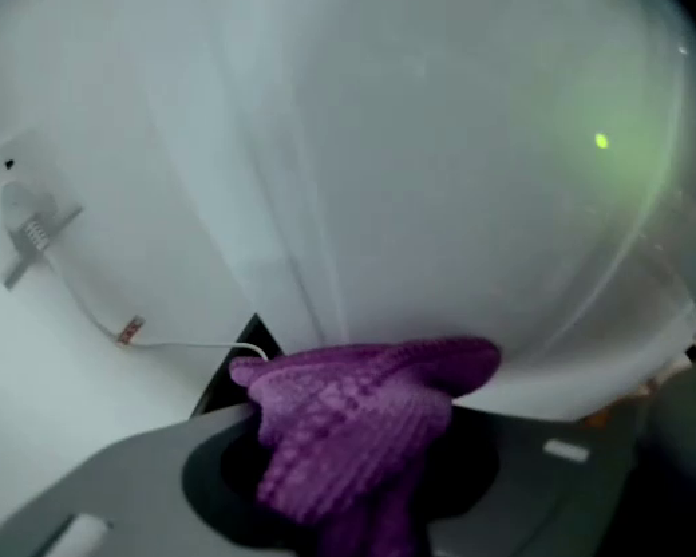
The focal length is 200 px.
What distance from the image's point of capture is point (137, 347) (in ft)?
0.42

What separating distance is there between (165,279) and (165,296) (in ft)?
0.06

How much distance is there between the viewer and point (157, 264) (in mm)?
152

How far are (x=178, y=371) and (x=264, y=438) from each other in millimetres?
205

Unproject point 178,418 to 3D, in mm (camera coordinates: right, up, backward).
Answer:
(-202, -168, -160)

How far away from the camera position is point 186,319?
18.8cm

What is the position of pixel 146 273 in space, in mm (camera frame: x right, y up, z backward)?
(-193, 9, -141)

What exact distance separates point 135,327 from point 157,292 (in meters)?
0.04

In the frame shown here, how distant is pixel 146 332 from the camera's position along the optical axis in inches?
5.45

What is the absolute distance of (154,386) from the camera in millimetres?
139

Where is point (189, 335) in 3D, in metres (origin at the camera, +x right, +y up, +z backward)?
(-0.188, -0.066, -0.192)

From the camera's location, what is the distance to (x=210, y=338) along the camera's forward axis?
0.23 m

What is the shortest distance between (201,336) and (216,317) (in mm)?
32

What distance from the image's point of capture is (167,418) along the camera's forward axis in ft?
0.48

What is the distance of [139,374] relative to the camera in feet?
0.41

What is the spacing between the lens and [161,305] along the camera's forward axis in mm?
157

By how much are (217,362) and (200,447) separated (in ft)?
0.80
